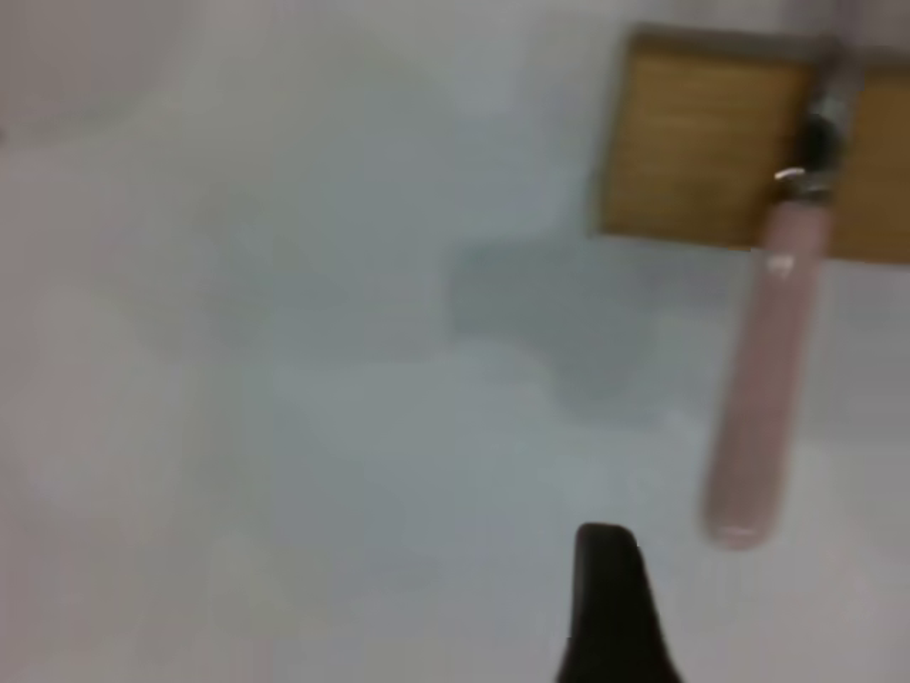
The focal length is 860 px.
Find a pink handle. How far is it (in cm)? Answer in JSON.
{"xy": [750, 456], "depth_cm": 16.6}
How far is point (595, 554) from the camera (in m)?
0.111
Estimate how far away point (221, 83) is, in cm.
21.1
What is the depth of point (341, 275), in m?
0.224
